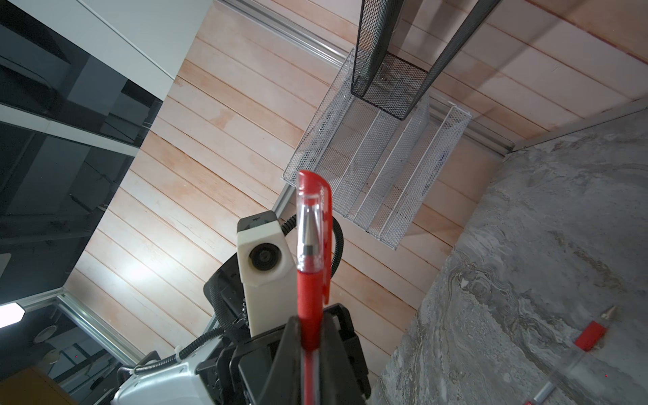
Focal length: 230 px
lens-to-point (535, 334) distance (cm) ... 29
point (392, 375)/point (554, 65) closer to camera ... point (554, 65)
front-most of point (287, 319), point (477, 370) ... point (287, 319)
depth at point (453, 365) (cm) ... 37
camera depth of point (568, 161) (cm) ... 37
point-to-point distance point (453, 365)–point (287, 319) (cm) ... 38
